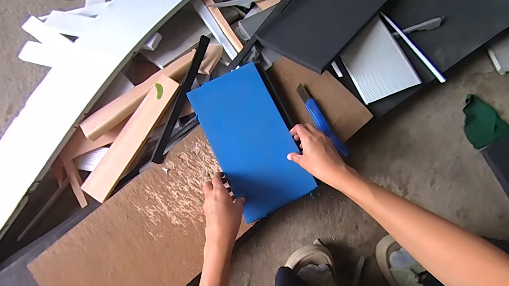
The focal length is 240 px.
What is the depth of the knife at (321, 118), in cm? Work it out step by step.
Edge pixels: (297, 87), (345, 156)
Physical size parallel to the image plane ≈ 17.4 cm
Size in pixels = √((345 − 297)² + (156 − 87)²) = 84 px
Distance from the camera = focal length × physical size ÷ size in pixels = 240 × 17.4 ÷ 84 = 49.7 cm
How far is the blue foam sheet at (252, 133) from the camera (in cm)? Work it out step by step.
Edge pixels: (220, 75), (284, 205)
Physical size parallel to the image plane ≈ 28.2 cm
Size in pixels = √((284 − 220)² + (205 − 75)²) = 145 px
Distance from the camera = focal length × physical size ÷ size in pixels = 240 × 28.2 ÷ 145 = 46.7 cm
